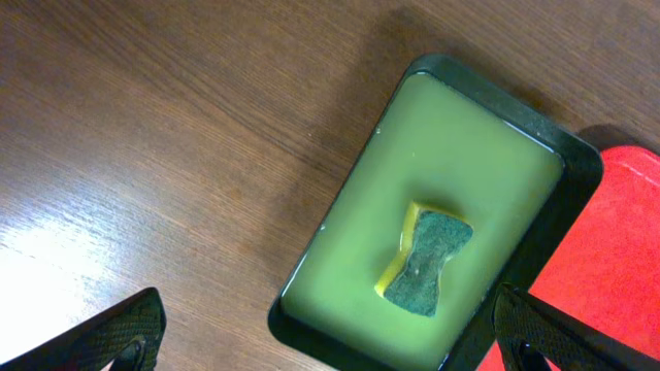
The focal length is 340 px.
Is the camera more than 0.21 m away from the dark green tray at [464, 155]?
Yep.

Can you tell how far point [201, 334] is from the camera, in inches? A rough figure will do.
13

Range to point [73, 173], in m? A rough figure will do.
0.30

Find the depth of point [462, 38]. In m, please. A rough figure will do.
0.30

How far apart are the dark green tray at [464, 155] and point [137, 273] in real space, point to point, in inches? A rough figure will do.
13

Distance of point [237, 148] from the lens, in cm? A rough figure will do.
30

